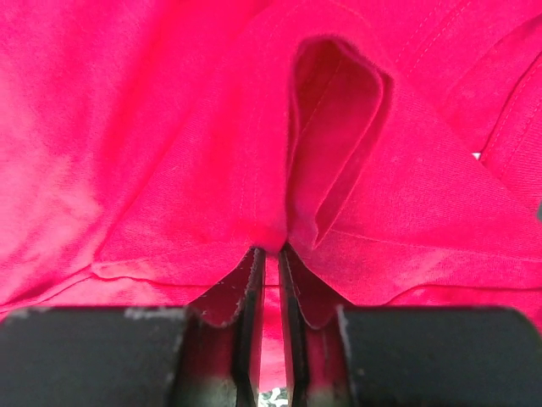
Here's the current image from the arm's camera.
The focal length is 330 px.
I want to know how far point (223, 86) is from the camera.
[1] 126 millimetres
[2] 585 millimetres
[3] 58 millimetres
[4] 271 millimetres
1
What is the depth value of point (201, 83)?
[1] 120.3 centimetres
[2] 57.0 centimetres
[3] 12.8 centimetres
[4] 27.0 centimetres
3
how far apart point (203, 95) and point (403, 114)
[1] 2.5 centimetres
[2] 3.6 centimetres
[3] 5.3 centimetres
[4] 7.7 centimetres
4
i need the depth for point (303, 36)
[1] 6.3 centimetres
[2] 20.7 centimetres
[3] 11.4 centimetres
3
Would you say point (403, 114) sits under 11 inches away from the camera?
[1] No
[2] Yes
2
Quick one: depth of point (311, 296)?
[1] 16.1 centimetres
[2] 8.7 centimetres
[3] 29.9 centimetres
2
